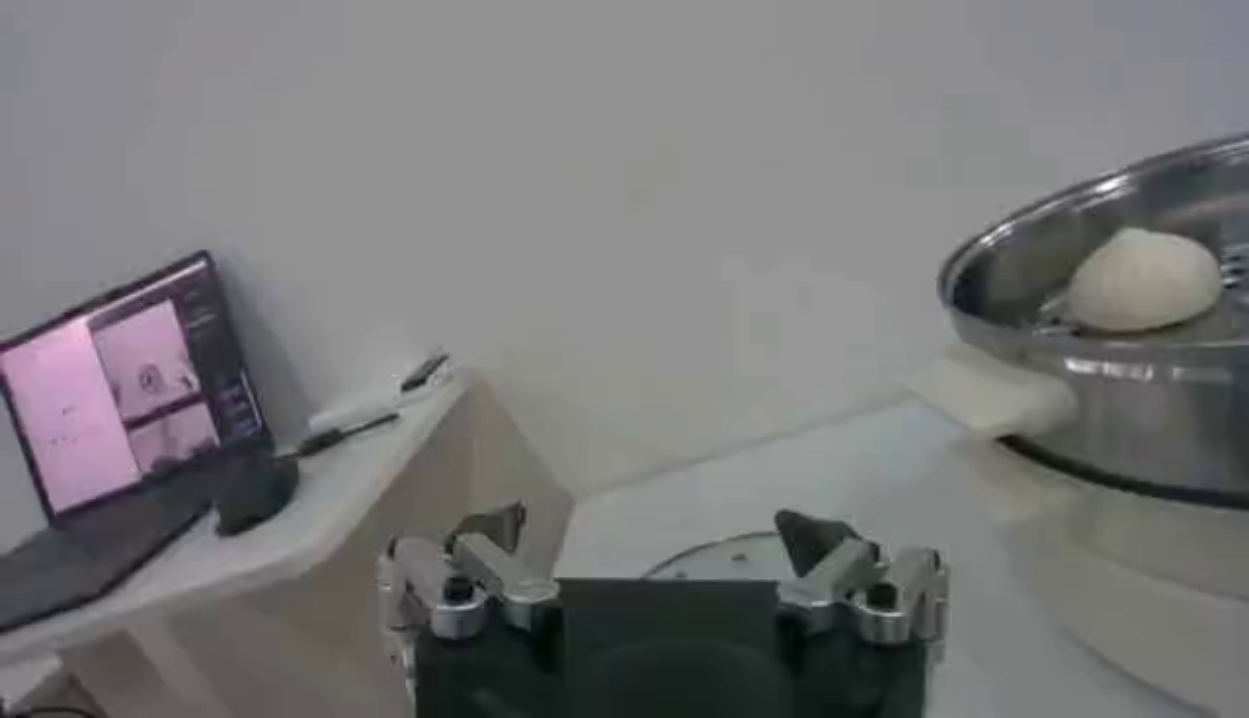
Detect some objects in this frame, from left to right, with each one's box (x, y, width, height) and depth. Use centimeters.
laptop: [0, 252, 271, 378]; 81.6 cm
black computer mouse: [215, 455, 84, 82]; 58.0 cm
black pen: [295, 412, 105, 47]; 70.4 cm
metal steamer pot: [923, 135, 326, 374]; 25.7 cm
white steamed bun: [1068, 228, 154, 104]; 37.8 cm

